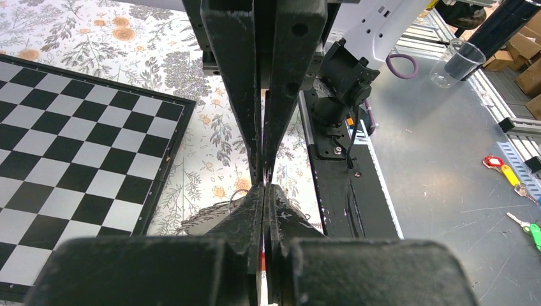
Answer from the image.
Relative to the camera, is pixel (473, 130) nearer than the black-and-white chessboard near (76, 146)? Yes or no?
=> No.
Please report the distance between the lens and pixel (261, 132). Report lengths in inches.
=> 6 inches.
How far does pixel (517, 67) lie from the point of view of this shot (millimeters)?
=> 2644 millimeters.
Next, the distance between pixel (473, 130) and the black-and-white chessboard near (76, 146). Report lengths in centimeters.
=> 77 centimeters.
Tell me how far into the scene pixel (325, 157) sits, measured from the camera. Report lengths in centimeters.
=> 47 centimeters.
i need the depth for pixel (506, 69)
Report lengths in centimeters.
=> 267 centimeters.
